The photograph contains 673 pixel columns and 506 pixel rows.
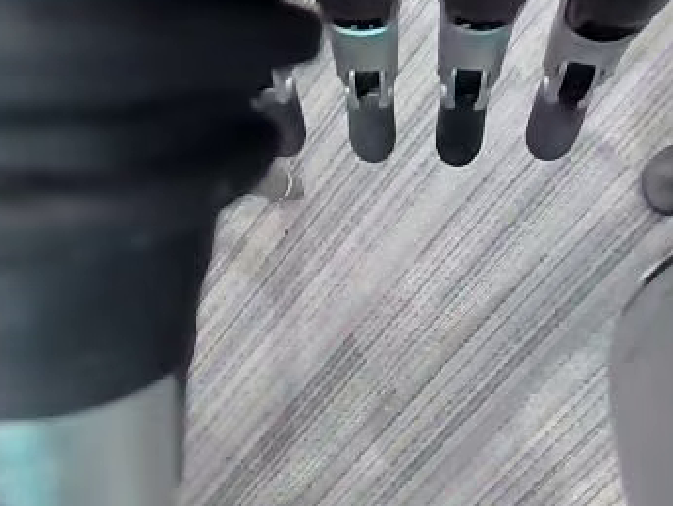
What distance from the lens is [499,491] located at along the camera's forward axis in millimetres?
587

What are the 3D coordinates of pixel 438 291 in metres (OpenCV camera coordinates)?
(0.108, 0.040, 0.617)

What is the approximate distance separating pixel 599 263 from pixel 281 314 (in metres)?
0.350

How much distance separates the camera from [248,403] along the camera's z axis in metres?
0.709

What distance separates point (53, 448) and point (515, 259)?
0.560 meters

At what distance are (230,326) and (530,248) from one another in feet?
1.190

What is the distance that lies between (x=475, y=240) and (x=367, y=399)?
0.689 feet

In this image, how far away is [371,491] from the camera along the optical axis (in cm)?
64.3

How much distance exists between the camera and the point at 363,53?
131mm

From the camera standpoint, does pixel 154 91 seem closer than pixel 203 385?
Yes

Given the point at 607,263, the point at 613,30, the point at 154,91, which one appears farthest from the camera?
the point at 607,263

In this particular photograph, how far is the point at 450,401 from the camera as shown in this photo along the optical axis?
60.9 centimetres

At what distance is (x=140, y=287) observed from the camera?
61 millimetres

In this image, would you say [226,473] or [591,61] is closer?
[591,61]

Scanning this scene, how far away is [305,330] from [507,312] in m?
0.229

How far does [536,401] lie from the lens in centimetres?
57.4

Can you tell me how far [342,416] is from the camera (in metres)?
0.660

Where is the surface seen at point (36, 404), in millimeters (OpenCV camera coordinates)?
(-31, 16, 62)

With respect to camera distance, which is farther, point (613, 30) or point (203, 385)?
point (203, 385)

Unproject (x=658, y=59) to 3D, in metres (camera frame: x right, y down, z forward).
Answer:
(0.294, -0.177, 0.529)

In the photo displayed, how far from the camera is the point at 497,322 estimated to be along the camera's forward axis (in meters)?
0.591

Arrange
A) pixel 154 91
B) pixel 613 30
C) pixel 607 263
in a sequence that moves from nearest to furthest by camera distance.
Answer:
1. pixel 154 91
2. pixel 613 30
3. pixel 607 263

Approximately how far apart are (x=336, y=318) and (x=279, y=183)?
0.171 metres
